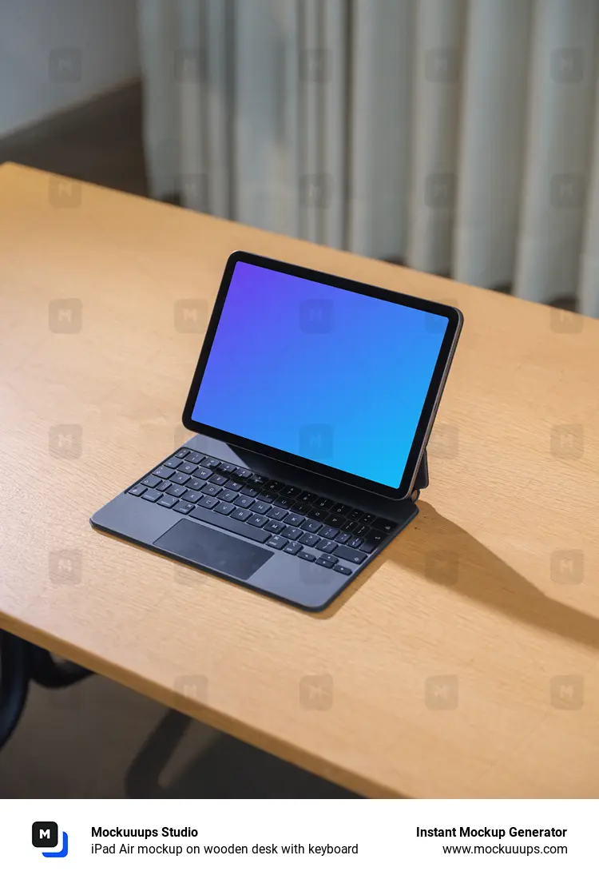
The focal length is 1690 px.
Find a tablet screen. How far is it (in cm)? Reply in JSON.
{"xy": [320, 371], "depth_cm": 158.7}
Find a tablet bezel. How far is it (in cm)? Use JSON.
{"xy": [362, 290], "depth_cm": 156.6}
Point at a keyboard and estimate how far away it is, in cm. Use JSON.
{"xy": [266, 511], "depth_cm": 155.6}
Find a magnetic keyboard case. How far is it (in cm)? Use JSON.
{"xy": [256, 532], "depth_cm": 153.2}
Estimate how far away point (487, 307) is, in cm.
186.6
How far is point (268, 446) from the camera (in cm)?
160.2
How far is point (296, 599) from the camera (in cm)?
145.6
